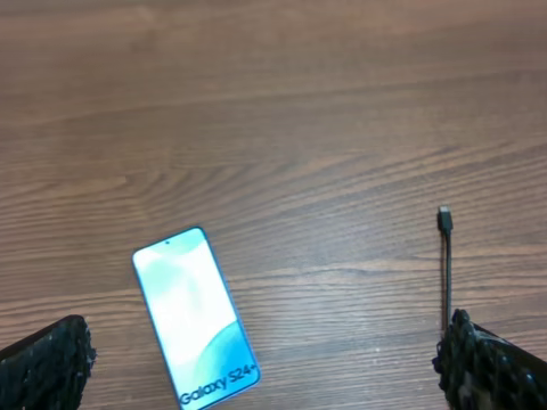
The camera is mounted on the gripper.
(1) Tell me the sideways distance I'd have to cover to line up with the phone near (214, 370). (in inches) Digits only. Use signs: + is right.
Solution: -2.0
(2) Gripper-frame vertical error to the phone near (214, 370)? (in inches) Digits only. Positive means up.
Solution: -8.0
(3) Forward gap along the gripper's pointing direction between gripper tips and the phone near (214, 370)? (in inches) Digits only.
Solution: 6.2
